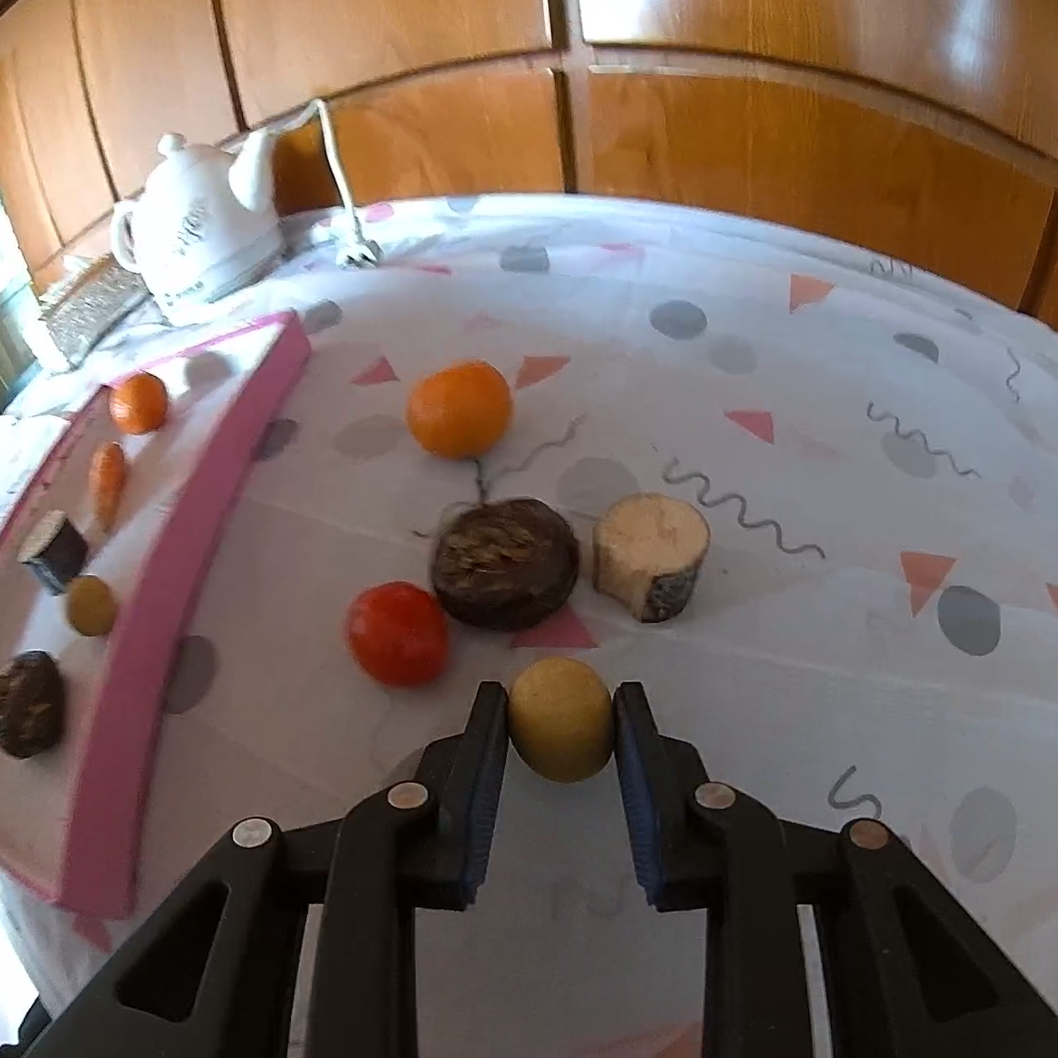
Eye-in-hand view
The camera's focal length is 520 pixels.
**Sweeping the pale cut stump seen at x=652, y=556 away from the orange seen at x=458, y=408 means moving it which way in the image, left or right?**
right

**If this image were a map with north pointing up, which of the small yellow fruit seen at x=563, y=719 or the orange seen at x=458, y=408 would lie further north?**
the orange

